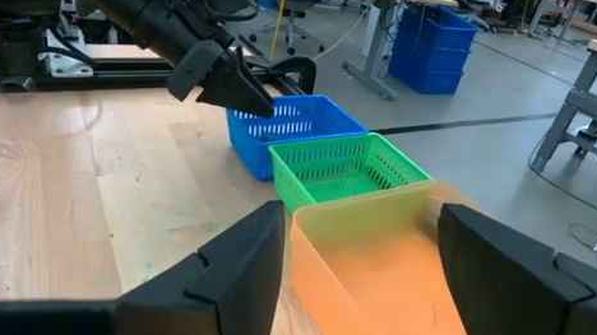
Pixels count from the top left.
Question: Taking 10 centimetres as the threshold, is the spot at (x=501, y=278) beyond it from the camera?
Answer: no

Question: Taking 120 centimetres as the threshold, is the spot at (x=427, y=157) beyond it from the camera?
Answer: yes

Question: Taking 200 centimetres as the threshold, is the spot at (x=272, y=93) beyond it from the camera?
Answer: no

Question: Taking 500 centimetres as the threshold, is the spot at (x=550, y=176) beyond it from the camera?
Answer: no

